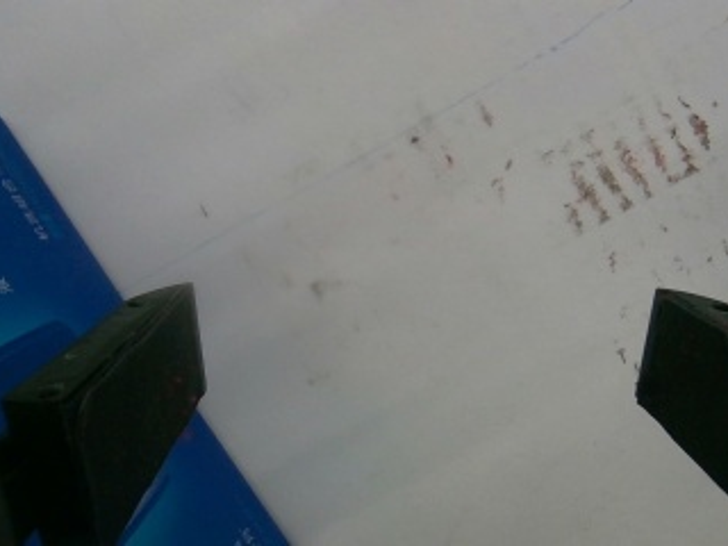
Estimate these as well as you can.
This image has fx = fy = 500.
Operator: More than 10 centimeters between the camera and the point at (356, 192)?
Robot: yes
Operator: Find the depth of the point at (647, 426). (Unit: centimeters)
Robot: approximately 25.5 centimeters
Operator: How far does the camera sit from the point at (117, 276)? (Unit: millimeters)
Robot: approximately 211 millimeters
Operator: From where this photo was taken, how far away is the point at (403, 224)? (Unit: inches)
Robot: approximately 8.7 inches
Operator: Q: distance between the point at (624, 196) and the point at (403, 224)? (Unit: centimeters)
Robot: approximately 10.6 centimeters
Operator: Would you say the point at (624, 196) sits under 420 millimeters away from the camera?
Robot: yes
